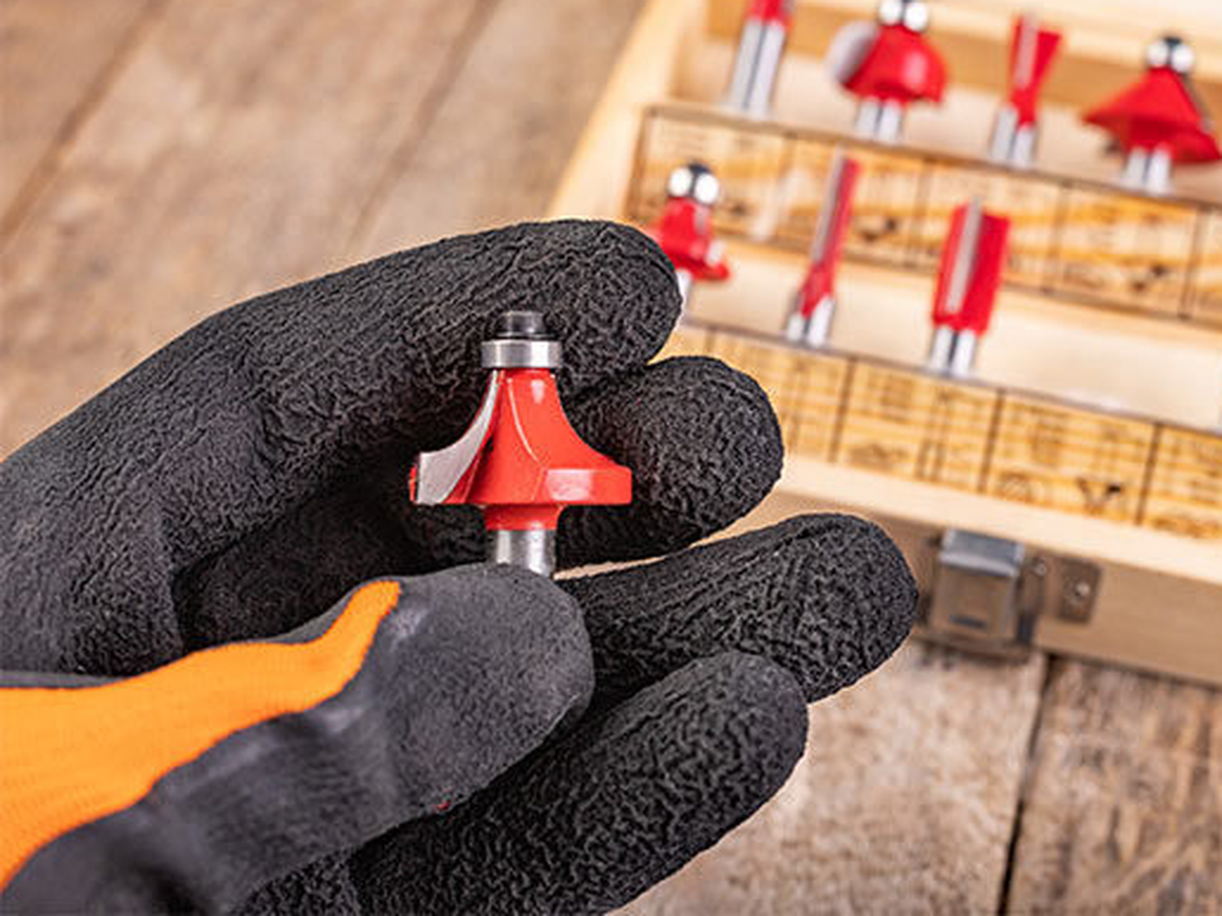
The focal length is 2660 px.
The red router bit at (x=520, y=452) less wide than 58mm? yep
Quick one: depth of the metal latch in millimeters? No need to be exact. Use a full sentence. In camera coordinates, the metal latch has a depth of 443mm.
Let me know the depth of the red router bit at (x=520, y=452). (Unit: millimeters) No need to be exact. Use a full sentence. From the viewpoint of this photo, the red router bit at (x=520, y=452) is 344mm away.
Length of the metal latch (longest side) in millimeters? No need to be exact. Use a full sentence. In the real world, the longest dimension of the metal latch is about 29mm.
